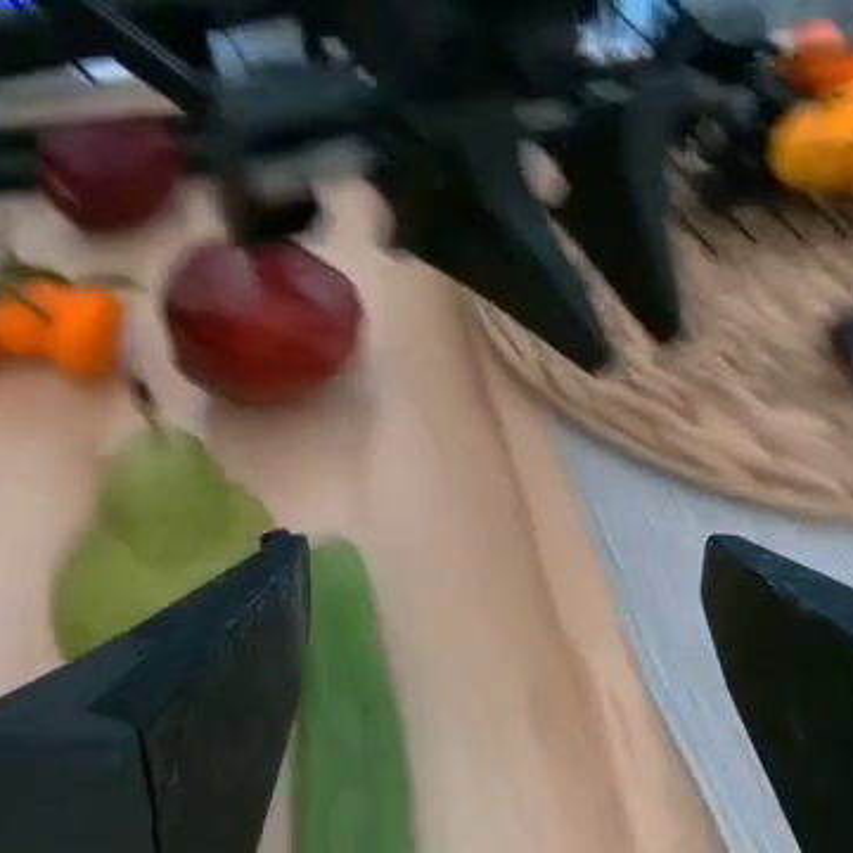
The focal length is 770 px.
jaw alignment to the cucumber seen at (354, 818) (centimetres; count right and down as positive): [-3.7, +12.4]
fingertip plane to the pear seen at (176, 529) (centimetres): 10.9
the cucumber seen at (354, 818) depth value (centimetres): 21.8
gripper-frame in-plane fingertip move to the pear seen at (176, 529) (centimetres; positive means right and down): [-9.2, +5.3]
